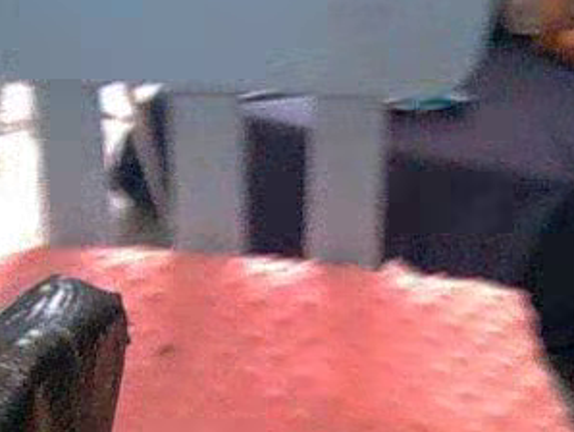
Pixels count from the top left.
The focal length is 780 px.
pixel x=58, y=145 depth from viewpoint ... 0.521 metres
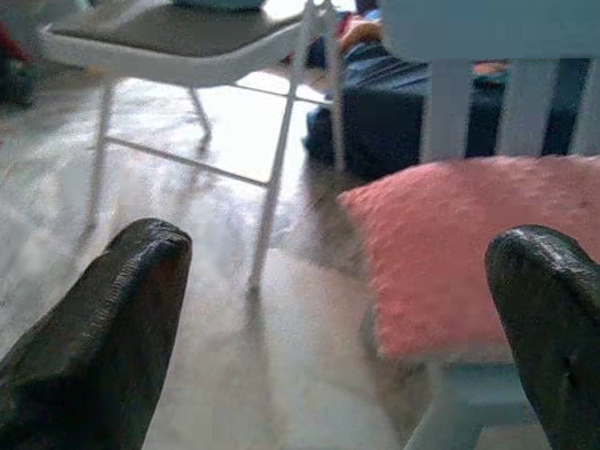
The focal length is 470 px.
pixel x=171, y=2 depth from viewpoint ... 0.843 metres
